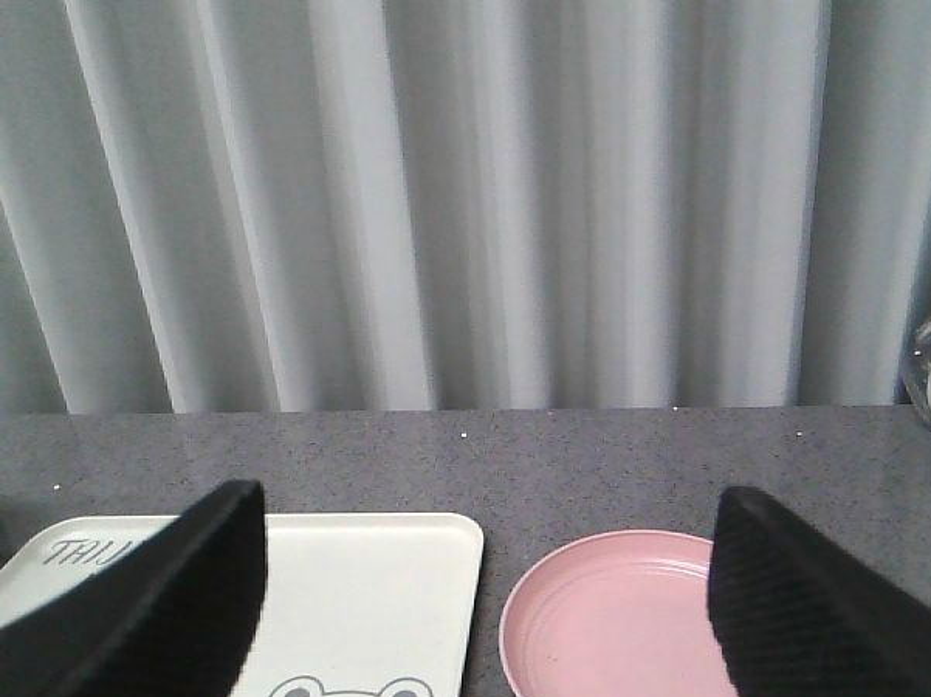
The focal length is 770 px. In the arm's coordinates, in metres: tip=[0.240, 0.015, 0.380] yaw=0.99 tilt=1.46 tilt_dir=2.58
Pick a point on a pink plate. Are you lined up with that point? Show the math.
Pink plate: at (608, 643)
Spot straight below the gripper: below the image
Error right in the image ≈ 0.045 m
Error up in the image ≈ 0.264 m
Image right, in the arm's axes = (cos(yaw), sin(yaw)) = (cos(0.99), sin(0.99)) = (0.549, 0.836)
Image up, in the arm's axes = (-sin(yaw), cos(yaw)) = (-0.836, 0.549)
Move = error right * image right + error up * image up = 0.045 * (0.549, 0.836) + 0.264 * (-0.836, 0.549) = (-0.196, 0.183) m
Goal = tip + move = (0.240, 0.015) + (-0.196, 0.183) = (0.044, 0.198) m
Length of the move = sqrt((-0.196)^2 + 0.183^2) = 0.268 m
Lined up (within 0.02 m)? 0.268 >= 0.02, so no
